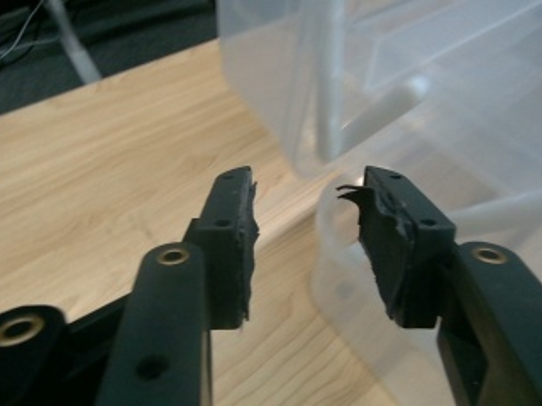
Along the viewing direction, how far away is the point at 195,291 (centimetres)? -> about 6.5 centimetres
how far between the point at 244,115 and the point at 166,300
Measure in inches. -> about 14.1 inches
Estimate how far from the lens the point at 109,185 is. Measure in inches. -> about 13.5 inches
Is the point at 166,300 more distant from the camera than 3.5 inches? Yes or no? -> no
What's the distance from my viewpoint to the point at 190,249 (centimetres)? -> about 7.6 centimetres
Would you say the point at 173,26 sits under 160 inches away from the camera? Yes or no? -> yes
